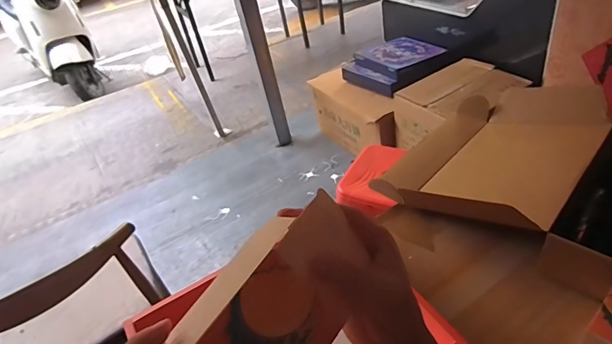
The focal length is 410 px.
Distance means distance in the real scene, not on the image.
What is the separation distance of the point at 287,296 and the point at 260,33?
1902mm

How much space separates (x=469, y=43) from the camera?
6.875 ft

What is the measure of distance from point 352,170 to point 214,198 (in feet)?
3.546

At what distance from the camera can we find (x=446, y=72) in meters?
1.836

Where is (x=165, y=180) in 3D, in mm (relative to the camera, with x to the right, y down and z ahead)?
(-749, 54, 2331)

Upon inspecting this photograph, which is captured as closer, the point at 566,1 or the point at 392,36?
the point at 566,1

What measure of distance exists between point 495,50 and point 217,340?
7.023ft

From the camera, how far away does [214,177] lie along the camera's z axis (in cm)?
228.9

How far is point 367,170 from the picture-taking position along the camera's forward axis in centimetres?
131.4

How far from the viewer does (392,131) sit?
6.048ft

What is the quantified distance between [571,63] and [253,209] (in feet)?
4.824

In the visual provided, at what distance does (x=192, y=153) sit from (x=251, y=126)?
394mm

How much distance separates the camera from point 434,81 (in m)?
1.828

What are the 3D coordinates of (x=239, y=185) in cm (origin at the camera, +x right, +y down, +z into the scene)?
(-34.3, 7.4, 222.3)

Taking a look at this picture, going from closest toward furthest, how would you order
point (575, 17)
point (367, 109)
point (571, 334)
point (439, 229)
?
point (571, 334) → point (439, 229) → point (575, 17) → point (367, 109)

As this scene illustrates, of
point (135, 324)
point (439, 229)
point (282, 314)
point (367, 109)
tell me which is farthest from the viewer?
point (367, 109)

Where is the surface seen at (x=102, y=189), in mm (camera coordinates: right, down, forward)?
(-1108, 106, 2407)

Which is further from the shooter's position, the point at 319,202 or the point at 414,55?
the point at 414,55

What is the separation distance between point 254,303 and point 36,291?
0.839 m

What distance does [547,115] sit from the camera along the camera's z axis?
0.814 m

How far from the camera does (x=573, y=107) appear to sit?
0.777 metres

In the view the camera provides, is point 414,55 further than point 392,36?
No

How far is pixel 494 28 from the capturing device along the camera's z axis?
1.948m
